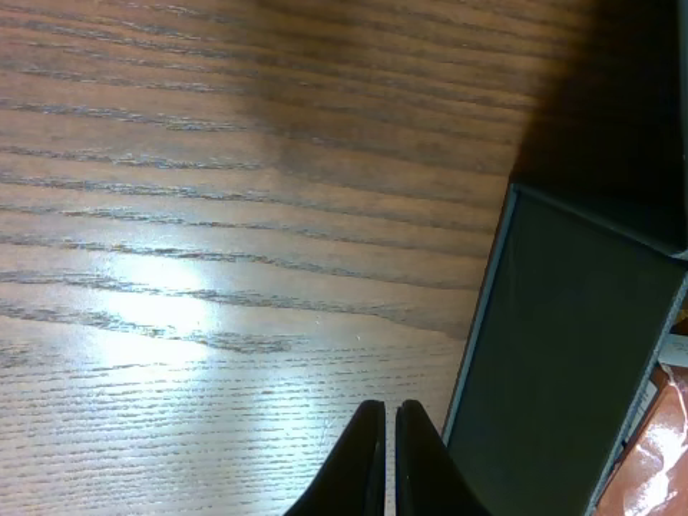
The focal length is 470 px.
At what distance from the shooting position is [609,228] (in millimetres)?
120

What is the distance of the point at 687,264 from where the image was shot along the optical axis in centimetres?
9.8

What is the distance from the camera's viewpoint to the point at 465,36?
0.149 meters

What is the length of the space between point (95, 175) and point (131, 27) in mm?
44

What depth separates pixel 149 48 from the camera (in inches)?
5.42

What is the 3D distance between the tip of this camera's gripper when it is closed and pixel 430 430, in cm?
1.9

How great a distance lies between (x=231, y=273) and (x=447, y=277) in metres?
0.081

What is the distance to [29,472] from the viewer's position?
0.185m

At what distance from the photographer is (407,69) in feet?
0.492

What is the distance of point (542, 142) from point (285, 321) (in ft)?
0.382

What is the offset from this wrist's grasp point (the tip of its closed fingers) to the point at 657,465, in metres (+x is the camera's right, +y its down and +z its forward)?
(0.073, 0.020, 0.017)

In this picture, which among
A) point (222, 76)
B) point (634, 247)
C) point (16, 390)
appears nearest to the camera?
point (634, 247)

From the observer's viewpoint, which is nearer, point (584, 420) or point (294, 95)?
point (584, 420)

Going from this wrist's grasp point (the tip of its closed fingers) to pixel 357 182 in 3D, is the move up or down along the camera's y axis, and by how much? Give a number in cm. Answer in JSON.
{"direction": "up", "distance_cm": 6.0}

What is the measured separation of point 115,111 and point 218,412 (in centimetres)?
11.4

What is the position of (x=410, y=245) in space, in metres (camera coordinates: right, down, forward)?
(0.025, -0.005, 0.174)

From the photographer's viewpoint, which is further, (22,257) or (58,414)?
(58,414)

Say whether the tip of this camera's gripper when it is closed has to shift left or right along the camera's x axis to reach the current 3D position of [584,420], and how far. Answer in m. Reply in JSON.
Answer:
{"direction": "right", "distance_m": 0.060}

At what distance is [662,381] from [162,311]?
0.505ft

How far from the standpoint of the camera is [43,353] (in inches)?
6.59

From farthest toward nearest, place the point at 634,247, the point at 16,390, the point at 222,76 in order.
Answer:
the point at 16,390 > the point at 222,76 > the point at 634,247

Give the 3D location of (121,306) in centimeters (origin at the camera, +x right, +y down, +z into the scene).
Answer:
(-7.5, 1.6, 16.5)

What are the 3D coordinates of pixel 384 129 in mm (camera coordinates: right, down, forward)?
(14, -43, 156)

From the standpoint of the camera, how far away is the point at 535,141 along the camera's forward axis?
0.166m

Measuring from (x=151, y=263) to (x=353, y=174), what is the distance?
7.4 cm

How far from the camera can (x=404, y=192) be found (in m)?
0.165

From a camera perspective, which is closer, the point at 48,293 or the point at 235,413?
the point at 48,293
